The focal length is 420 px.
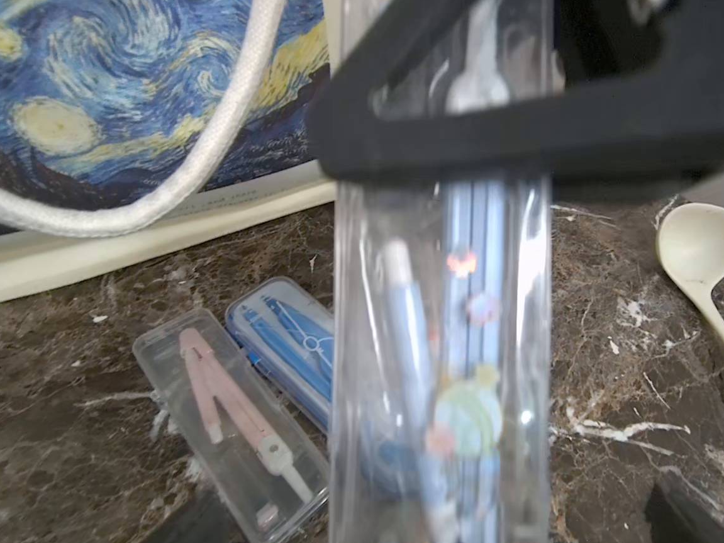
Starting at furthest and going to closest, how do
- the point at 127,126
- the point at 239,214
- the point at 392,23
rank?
the point at 239,214, the point at 127,126, the point at 392,23

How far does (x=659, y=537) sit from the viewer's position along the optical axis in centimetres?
8.0

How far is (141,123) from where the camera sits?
0.239 metres

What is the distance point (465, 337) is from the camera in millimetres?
81

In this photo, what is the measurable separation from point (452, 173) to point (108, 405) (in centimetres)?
25.4

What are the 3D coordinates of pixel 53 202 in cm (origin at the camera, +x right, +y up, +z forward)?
(-15.8, 3.4, 25.5)

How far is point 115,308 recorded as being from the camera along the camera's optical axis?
0.304m

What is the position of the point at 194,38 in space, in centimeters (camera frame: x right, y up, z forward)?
(-8.4, 11.4, 24.0)

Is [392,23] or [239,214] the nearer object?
[392,23]

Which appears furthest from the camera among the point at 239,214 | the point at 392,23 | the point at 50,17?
the point at 239,214

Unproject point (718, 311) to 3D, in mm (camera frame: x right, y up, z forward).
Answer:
(306, -32, 314)

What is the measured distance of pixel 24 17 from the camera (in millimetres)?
194

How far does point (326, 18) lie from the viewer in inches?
10.51

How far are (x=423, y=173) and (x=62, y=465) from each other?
0.249 metres

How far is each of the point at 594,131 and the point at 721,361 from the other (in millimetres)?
340

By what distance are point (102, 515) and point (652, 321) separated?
37.1 cm

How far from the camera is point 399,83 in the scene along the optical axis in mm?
81

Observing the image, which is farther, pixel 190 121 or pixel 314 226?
pixel 314 226

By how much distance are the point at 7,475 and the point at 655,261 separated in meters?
0.468

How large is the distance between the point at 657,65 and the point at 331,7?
0.252 meters

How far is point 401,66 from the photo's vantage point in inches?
3.06

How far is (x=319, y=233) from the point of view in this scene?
0.361 m

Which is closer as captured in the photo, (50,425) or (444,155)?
(444,155)
